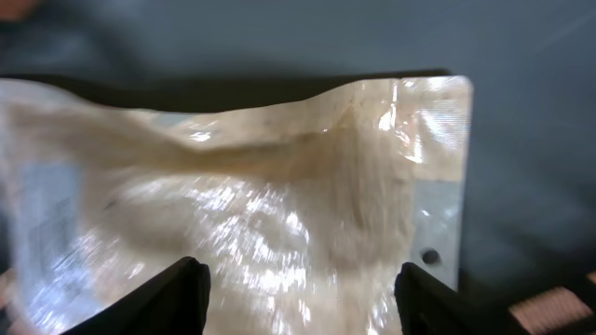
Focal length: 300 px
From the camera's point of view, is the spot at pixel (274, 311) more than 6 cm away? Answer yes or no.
Yes
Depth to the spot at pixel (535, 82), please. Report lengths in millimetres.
128 mm
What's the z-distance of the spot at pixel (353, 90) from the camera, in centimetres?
13 cm
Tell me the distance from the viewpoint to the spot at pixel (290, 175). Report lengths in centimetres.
13 cm
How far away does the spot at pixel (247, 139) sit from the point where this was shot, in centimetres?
13 cm
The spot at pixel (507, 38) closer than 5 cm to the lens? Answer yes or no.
No
